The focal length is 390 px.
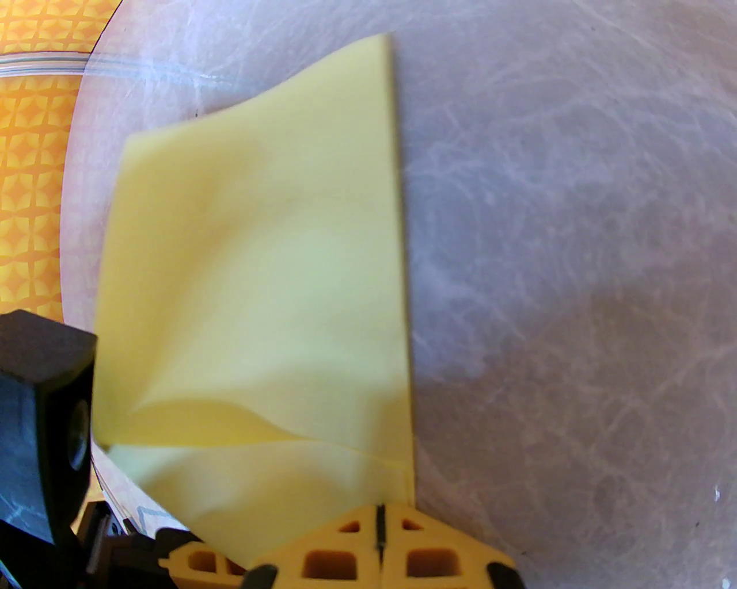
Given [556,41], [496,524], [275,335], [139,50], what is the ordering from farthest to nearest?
[139,50] → [275,335] → [496,524] → [556,41]

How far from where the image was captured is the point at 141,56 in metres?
0.173

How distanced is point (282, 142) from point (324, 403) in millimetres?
68

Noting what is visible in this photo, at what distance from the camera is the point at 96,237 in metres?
0.240

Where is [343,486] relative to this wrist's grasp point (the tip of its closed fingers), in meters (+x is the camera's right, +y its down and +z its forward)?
(-0.011, -0.004, 0.004)

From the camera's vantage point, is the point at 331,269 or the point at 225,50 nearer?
the point at 331,269

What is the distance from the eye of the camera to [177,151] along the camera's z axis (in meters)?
0.118

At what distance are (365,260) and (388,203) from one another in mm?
13

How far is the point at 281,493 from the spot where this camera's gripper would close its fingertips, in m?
0.033

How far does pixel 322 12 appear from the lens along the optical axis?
0.271ft

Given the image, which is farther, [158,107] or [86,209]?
[86,209]

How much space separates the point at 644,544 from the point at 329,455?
0.262ft

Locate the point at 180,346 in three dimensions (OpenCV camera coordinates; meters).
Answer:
(-0.063, 0.010, 0.113)

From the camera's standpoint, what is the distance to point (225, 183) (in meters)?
0.103

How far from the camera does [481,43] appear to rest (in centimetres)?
6.0

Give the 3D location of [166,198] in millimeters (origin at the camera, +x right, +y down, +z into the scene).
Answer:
(-76, -43, 119)

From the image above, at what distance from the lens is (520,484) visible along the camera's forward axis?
0.227ft

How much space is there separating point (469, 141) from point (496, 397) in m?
0.049

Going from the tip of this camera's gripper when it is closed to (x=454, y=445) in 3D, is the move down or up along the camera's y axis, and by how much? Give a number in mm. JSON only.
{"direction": "up", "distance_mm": 21}

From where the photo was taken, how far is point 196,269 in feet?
0.359

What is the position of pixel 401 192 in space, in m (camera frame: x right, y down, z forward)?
(0.005, -0.026, 0.077)

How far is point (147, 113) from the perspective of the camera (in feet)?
0.524

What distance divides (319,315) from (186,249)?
0.057 meters

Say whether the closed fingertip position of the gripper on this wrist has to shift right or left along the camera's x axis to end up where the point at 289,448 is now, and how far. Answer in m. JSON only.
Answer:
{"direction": "left", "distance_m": 0.025}

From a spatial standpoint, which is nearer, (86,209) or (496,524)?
(496,524)

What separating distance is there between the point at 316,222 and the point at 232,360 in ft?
0.153

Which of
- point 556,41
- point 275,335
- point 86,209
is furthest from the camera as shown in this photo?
point 86,209
